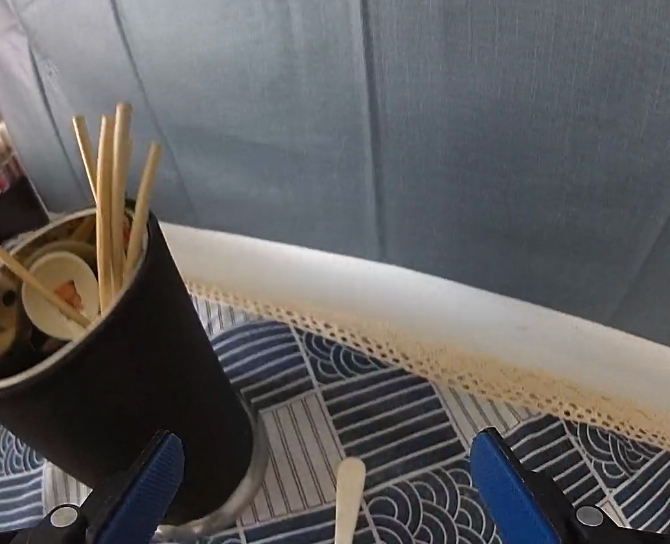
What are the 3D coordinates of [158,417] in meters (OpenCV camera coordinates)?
(-0.068, 0.054, 0.135)

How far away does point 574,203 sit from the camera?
218 mm

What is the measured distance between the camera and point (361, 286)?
330 millimetres

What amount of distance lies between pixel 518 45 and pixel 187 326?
216 millimetres

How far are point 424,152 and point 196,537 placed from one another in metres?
0.278

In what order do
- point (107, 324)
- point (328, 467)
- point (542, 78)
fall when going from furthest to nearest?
point (328, 467), point (542, 78), point (107, 324)

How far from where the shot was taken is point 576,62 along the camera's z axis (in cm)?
16.4

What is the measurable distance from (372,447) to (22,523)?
27.0cm

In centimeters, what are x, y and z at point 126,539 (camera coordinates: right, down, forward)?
(-4.5, 5.5, 6.2)

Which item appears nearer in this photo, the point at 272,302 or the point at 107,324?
the point at 107,324

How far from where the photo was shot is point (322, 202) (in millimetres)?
314

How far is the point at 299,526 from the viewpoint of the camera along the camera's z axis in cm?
19.3

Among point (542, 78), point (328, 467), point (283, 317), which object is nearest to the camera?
point (542, 78)

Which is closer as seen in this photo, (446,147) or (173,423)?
(173,423)

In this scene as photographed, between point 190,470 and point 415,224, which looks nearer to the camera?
point 190,470

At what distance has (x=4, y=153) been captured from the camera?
0.466 m

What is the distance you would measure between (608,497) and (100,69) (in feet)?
1.740

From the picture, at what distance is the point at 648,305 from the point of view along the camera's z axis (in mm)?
229

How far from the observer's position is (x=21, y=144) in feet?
1.461

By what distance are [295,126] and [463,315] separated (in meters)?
0.190

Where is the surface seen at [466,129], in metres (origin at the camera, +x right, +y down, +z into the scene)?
(0.079, -0.088, 0.224)

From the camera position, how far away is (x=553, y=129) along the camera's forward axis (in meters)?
0.197

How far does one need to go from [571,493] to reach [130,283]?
0.257 metres
